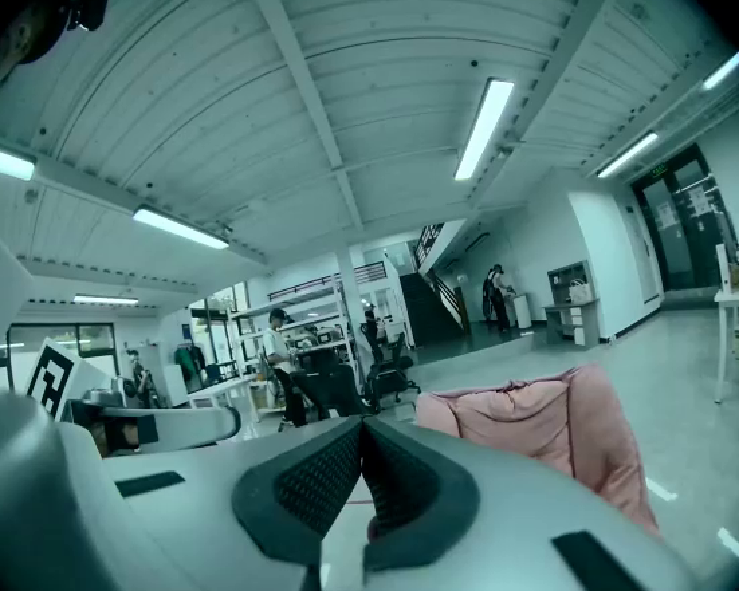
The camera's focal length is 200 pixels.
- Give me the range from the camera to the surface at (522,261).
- 3.60m
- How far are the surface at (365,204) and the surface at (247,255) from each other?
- 2.03m
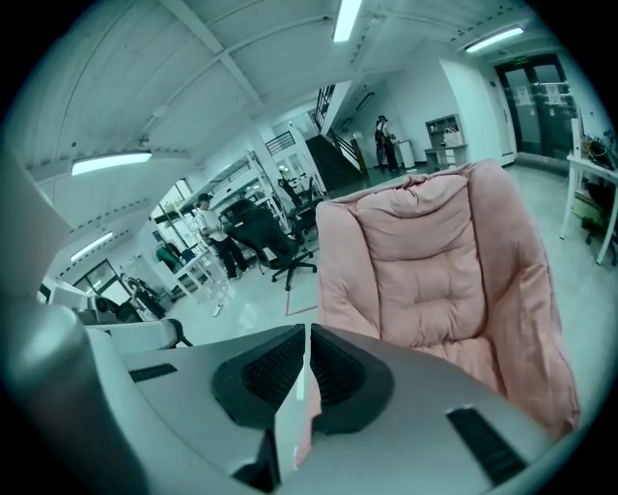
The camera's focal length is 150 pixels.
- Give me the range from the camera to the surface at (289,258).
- 1.50m
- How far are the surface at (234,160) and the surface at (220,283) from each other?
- 2.39m
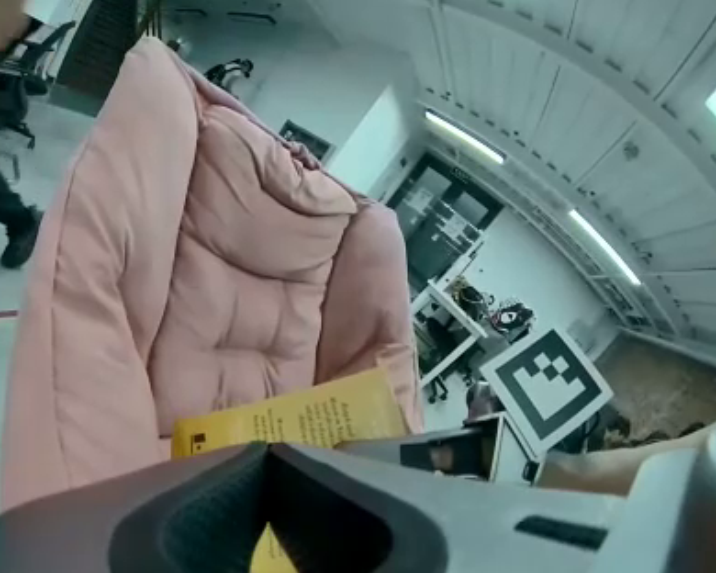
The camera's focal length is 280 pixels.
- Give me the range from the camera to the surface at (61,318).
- 0.12m
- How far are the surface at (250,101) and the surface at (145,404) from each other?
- 4.70m
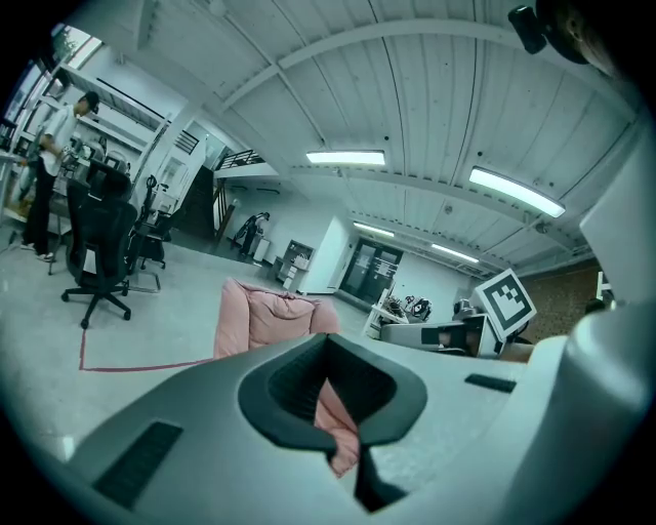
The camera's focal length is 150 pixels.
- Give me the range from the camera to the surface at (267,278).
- 4.05m
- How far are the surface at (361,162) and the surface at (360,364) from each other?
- 2.25m
